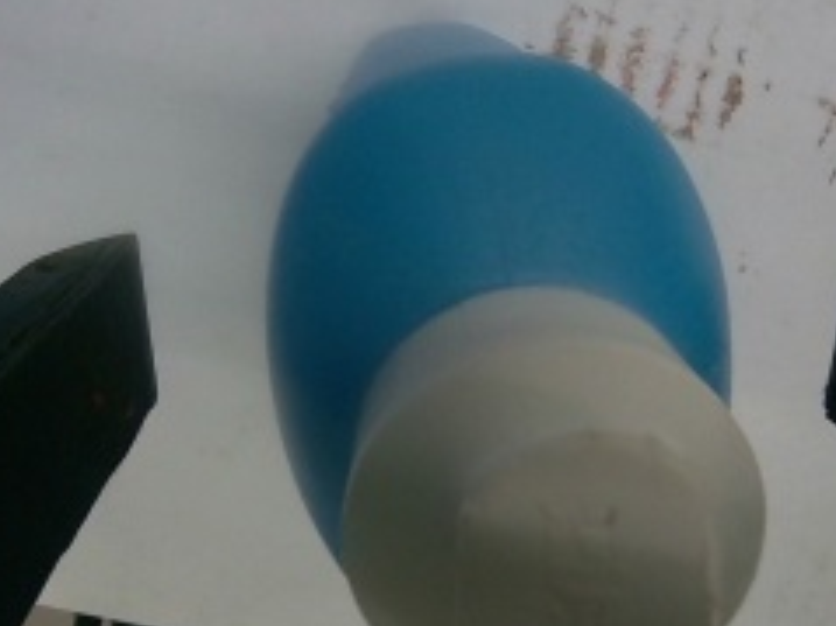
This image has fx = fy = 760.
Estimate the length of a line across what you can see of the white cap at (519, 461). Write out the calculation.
True span ≈ 2.8 cm
Edge pixels: (355, 461), (753, 461)
Span in the image = 753 - 355 = 398 px
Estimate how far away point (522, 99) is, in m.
0.078
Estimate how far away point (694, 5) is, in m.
0.230
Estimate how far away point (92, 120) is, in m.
0.234
